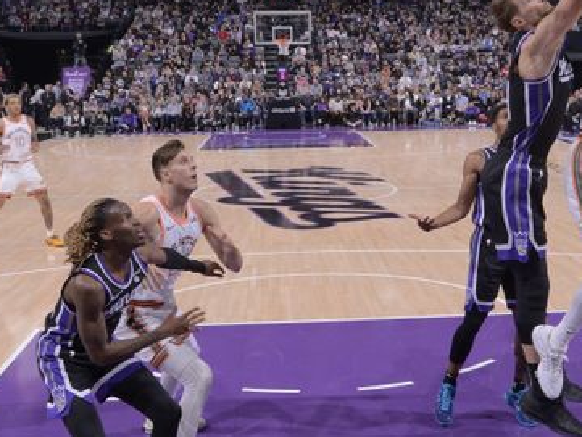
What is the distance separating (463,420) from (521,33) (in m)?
2.18

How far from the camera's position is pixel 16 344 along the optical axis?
23.4 feet

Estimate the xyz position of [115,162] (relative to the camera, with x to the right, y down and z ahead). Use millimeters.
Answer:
(-3596, -1172, 19416)

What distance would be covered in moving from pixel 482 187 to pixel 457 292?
11.3 ft

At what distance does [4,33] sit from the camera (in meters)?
32.8

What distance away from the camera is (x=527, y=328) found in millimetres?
5044

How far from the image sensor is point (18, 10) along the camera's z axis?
33769mm

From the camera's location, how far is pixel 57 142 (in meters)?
25.0

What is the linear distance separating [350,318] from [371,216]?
192 inches

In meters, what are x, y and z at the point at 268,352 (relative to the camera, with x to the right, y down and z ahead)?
(-0.15, 0.94, 6.72)

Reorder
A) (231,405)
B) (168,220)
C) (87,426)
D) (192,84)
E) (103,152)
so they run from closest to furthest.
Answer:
(87,426)
(168,220)
(231,405)
(103,152)
(192,84)

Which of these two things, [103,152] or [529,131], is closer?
[529,131]

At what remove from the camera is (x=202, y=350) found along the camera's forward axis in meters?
6.78

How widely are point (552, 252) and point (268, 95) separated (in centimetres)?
1935

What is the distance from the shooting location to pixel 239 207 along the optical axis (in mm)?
13362

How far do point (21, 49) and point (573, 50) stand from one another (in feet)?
64.6

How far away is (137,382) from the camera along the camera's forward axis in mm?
3916

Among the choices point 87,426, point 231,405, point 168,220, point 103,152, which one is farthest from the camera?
point 103,152

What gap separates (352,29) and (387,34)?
1.31 metres

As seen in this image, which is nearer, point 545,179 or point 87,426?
point 87,426

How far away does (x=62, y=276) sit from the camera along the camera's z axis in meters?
9.43

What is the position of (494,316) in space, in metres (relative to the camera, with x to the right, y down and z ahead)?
(1.62, 0.78, 7.45)

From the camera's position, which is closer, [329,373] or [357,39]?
[329,373]
